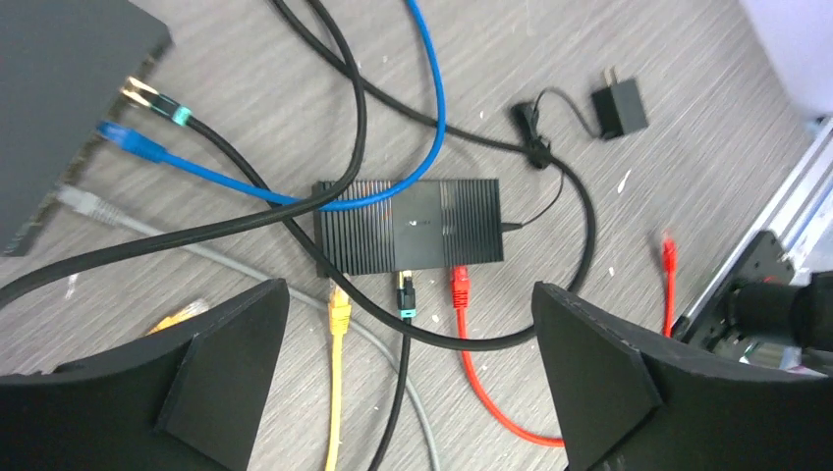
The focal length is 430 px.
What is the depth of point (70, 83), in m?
0.234
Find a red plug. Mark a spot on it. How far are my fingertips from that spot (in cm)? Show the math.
Where the fingertips would meet: at (407, 289), depth: about 14.9 cm
Red plug: at (461, 284), depth: about 32.6 cm
Forward = object depth - fingertip depth = 32.6 - 14.9 = 17.7 cm
Right of the fingertips: about 3.7 cm
Down from the fingertips: about 1.8 cm
Distance = sqrt(forward^2 + right^2 + down^2) = sqrt(17.7^2 + 3.7^2 + 1.8^2) = 18.2 cm
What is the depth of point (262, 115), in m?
0.294
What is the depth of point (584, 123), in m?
0.395
